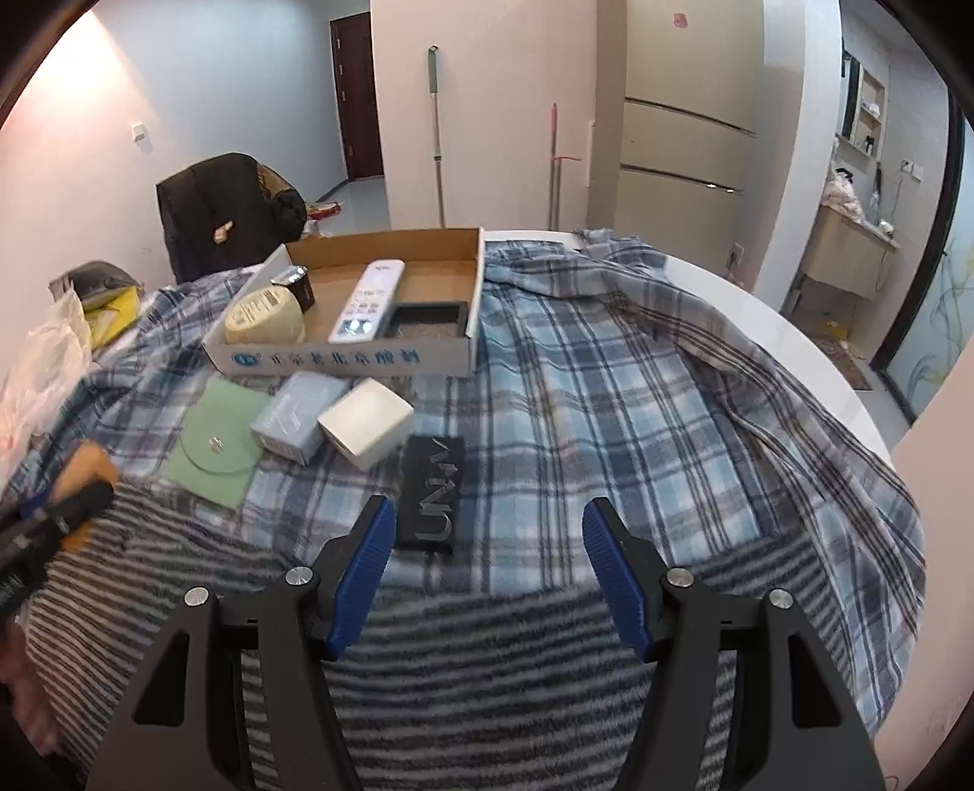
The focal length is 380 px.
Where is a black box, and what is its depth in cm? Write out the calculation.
Pixel: (431, 460)
Endpoints: (402, 490), (457, 496)
Size in pixels = √((457 − 402)² + (496 − 490)²) = 55 px
Physical size ≈ 3.0 cm
Depth = focal length × physical size ÷ size in pixels = 380 × 3.0 ÷ 55 = 20.7 cm
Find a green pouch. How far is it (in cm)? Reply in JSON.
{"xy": [214, 460], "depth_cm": 20.8}
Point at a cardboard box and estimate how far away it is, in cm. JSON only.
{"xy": [444, 262], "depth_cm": 38.7}
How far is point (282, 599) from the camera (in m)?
0.063
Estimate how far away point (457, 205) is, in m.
1.566
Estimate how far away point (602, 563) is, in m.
0.095
